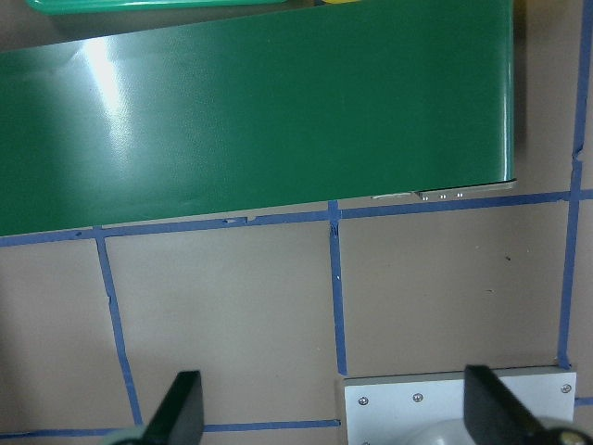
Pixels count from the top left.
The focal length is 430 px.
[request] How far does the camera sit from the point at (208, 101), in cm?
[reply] about 34.4 centimetres
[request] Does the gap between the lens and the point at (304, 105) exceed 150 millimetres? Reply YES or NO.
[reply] YES
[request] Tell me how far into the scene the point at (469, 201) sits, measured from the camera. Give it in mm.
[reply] about 428 millimetres
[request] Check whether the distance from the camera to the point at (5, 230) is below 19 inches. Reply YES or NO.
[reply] YES
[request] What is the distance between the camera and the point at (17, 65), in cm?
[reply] about 34.1 centimetres
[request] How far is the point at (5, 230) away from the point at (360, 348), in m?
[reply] about 0.365 metres
